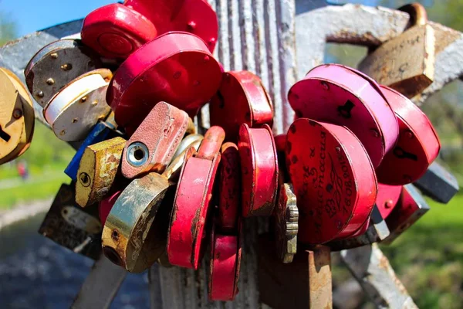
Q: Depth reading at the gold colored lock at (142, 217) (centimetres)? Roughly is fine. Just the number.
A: 35
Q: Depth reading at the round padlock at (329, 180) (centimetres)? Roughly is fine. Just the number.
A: 37
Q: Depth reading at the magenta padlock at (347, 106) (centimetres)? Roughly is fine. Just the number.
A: 38
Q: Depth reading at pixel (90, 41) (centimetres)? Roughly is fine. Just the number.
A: 40
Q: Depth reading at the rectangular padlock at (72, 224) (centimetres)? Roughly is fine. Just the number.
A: 48
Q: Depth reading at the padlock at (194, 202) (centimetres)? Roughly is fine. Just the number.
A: 35
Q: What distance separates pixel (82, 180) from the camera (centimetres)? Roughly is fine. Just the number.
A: 37
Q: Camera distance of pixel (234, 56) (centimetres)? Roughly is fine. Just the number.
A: 51
